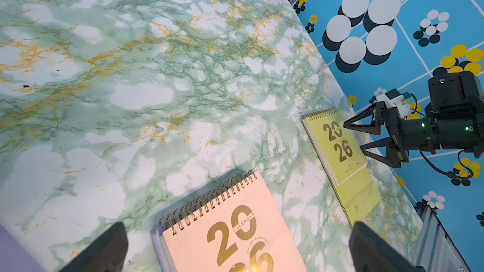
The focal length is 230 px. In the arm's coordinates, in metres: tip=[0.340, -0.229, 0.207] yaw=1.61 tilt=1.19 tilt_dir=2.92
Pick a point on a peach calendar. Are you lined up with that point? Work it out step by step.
Peach calendar: pixel (232, 269)
Where the gripper would land if lowered vertically: (128, 264)
Gap right in the picture ≈ 0.107 m
Gap up in the picture ≈ -0.002 m
Picture right, in the arm's axes = (cos(yaw), sin(yaw)) = (cos(1.61), sin(1.61)) = (-0.039, 0.999)
Picture up, in the arm's axes = (-sin(yaw), cos(yaw)) = (-0.999, -0.039)
Move = gap right · picture right + gap up · picture up = 0.107 · (-0.039, 0.999) + (-0.002) · (-0.999, -0.039) = (-0.002, 0.107) m
New position = tip + move = (0.340, -0.229) + (-0.002, 0.107) = (0.338, -0.122) m
Distance to move = √((-0.002)² + 0.107²) = 0.107 m
Lined up (within 0.02 m)? 0.107 ≥ 0.02, so no
